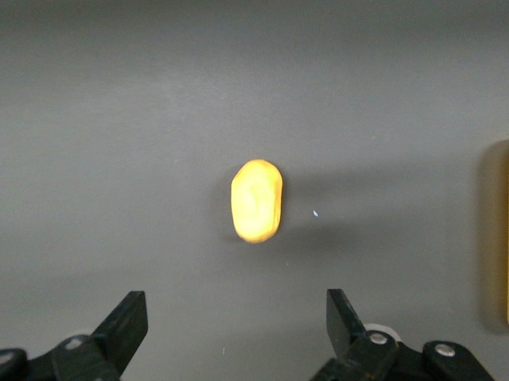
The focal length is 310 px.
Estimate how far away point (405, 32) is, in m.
0.350
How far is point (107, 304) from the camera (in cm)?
40.6
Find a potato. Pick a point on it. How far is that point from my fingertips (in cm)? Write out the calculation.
Where the fingertips would meet: pixel (237, 310), depth ~ 16.4 cm
Potato: pixel (256, 201), depth ~ 33.2 cm
Ahead = object depth - fingertip depth = 33.2 - 16.4 = 16.8 cm
Right of the fingertips ~ 1.0 cm
Down from the fingertips ~ -5.4 cm
Distance = sqrt(ahead**2 + right**2 + down**2) = sqrt(16.8**2 + 1.0**2 + (-5.4)**2) = 17.7 cm
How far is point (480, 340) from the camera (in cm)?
42.0
